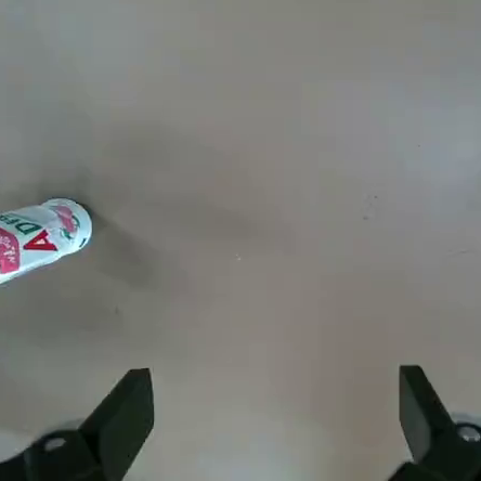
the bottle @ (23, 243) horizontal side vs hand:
Left.
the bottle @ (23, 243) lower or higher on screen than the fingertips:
Higher.
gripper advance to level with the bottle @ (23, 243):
23.2 centimeters.
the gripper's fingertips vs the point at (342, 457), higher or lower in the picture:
Higher.
